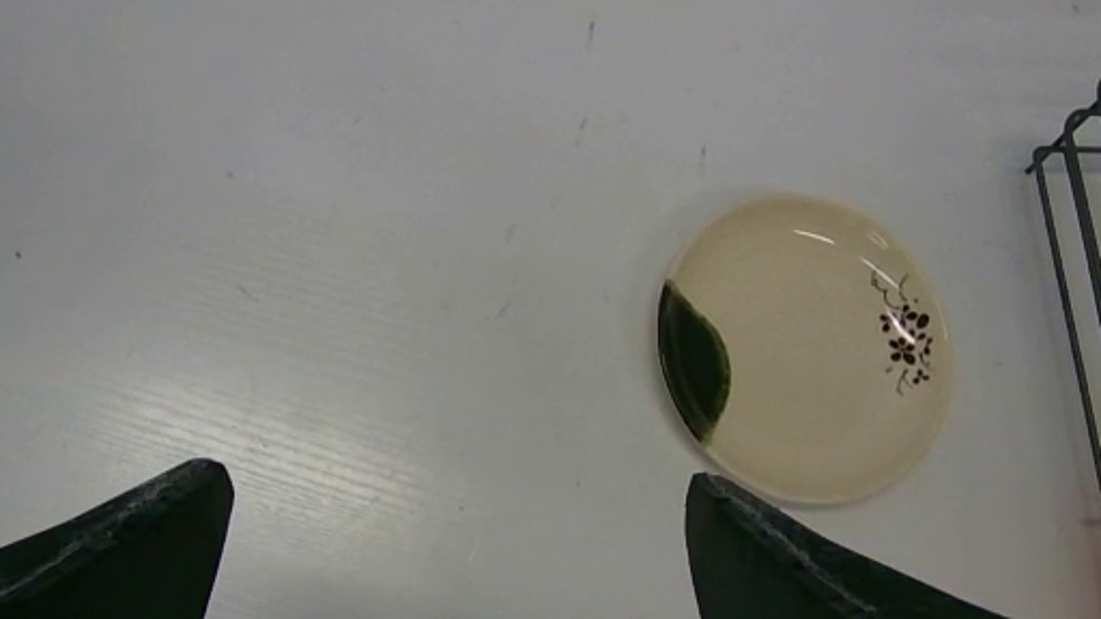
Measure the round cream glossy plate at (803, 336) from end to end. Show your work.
Physical size ≈ 14.7 cm
Edge pixels: (718, 220), (892, 481)
Apparent size = √((892 − 718)² + (481 − 220)²) = 314 px
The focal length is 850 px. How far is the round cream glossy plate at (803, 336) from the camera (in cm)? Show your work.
Depth = focal length × physical size ÷ apparent size = 850 × 14.7 ÷ 314 = 39.8 cm
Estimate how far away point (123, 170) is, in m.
0.379
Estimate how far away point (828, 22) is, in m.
0.454
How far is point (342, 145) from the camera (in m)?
0.397
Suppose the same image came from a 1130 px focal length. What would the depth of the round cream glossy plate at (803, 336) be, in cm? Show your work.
Depth = focal length × physical size ÷ apparent size = 1130 × 14.7 ÷ 314 = 52.9 cm
